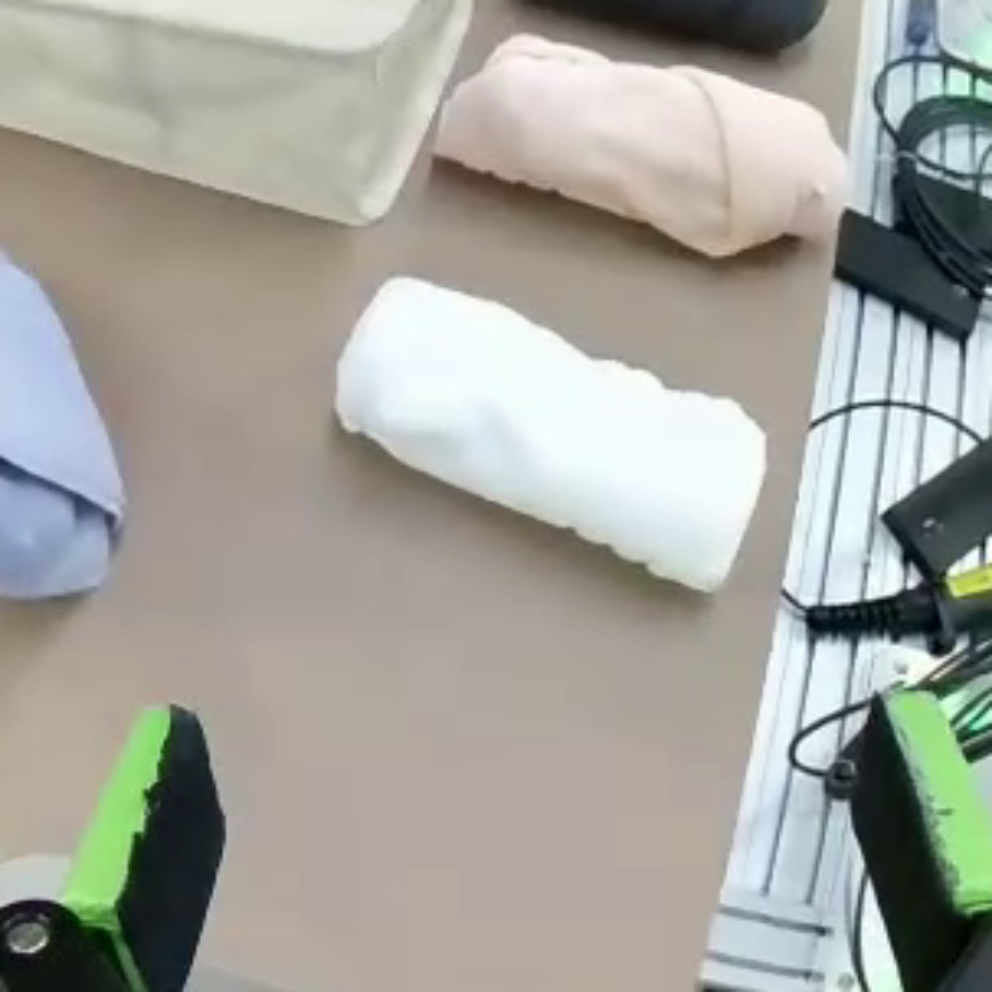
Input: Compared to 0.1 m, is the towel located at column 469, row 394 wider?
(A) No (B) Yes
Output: A
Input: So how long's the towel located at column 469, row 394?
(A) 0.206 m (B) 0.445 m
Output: A
